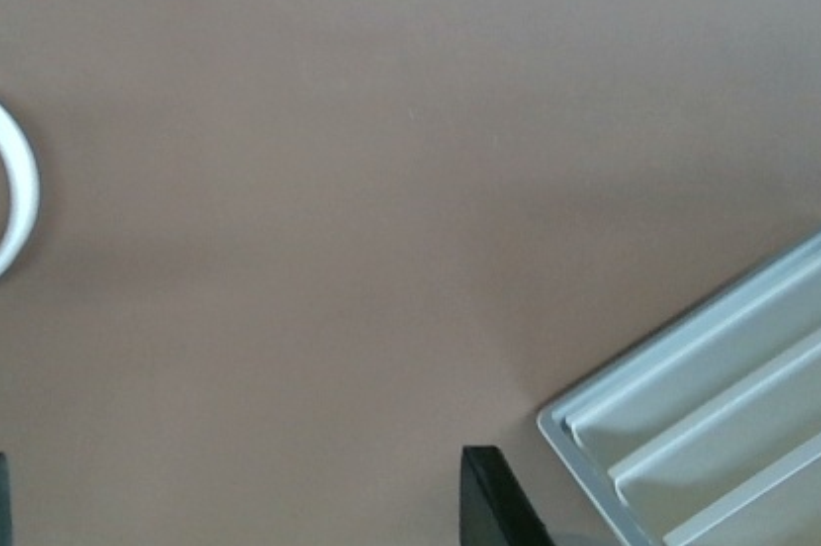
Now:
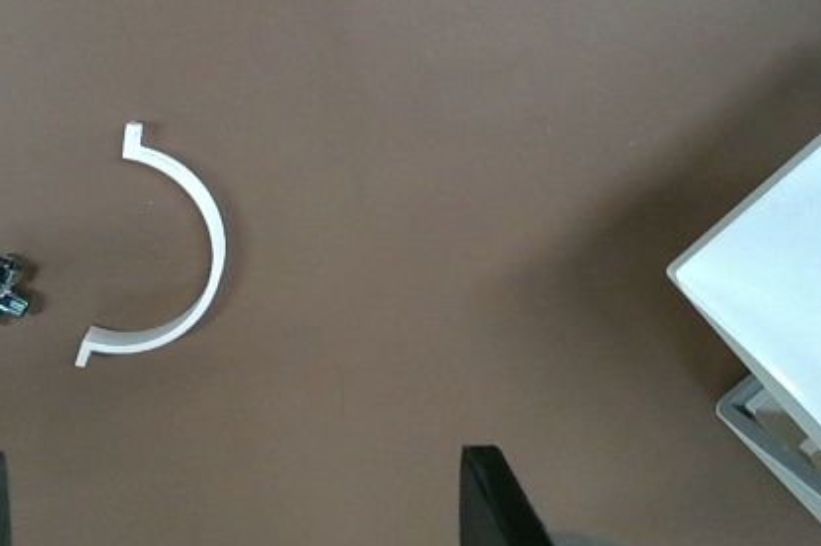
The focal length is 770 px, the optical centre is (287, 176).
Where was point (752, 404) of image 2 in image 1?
[574, 421]
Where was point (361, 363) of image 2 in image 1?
[176, 340]
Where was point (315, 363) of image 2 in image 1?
[125, 335]
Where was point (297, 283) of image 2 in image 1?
[113, 248]
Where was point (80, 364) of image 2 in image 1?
out of view
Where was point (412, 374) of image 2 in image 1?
[230, 357]
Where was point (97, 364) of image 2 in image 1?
out of view
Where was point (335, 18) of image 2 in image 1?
out of view
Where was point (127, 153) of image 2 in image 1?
out of view
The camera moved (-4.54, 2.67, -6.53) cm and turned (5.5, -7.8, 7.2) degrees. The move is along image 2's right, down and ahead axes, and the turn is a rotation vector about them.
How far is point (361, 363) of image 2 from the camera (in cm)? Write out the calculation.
In image 1: (176, 340)
Lens distortion: small
Corrected for the turn = (176, 340) rotated by (-5.5, 7.8, -7.2) degrees = (306, 424)
Parallax in y = 424 - 363 = 61 px
Pixels from centre = 424 - 176 = 248 px
Depth = (focal length · move down - pixels from centre · move ahead) / parallax = (770 · 2.67 - 248 · (-6.53)) / 61 = (2055.9 - (-1619.44)) / 61 = 3675.34 / 61 = 60.3 cm
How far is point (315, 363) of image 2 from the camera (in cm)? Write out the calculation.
In image 1: (125, 335)
Lens distortion: small
Corrected for the turn = (125, 335) rotated by (-5.5, 7.8, -7.2) degrees = (255, 423)
Parallax in x = 255 - 315 = -60 px
Pixels from centre = 255 - 287 = -32 px
Depth = (focal length · move right - pixels from centre · move ahead) / parallax = (770 · (-4.54) - (-32) · (-6.53)) / (-60) = (-3495.8 - 208.96) / (-60) = -3704.76 / (-60) = 61.7 cm
